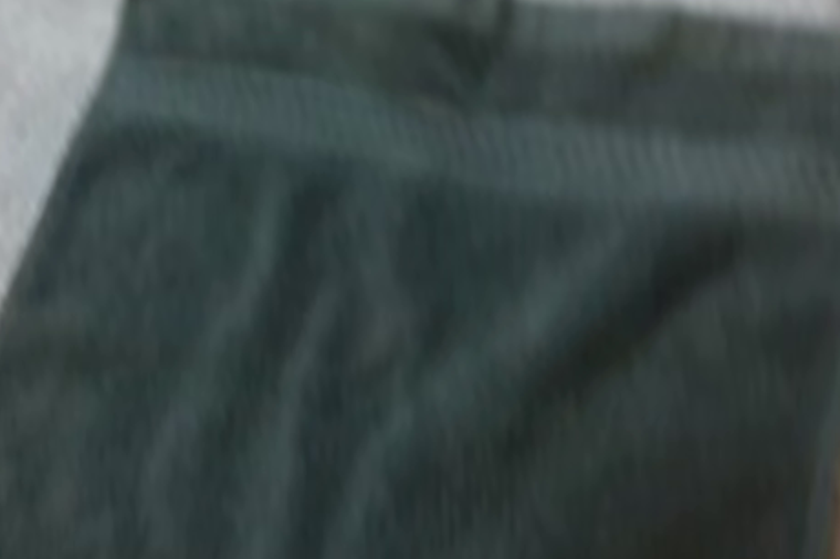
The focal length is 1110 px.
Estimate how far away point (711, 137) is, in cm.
35.8
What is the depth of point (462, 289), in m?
0.356
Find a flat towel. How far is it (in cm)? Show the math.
Pixel: (433, 366)
Opposite edges: (0, 314), (830, 479)
Apparent span = sqrt((830 - 0)**2 + (479 - 314)**2) = 846 px
Real span ~ 28.2 cm
Depth = focal length * real span / apparent span = 1110 * 28.2 / 846 = 37.0 cm
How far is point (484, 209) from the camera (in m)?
0.365
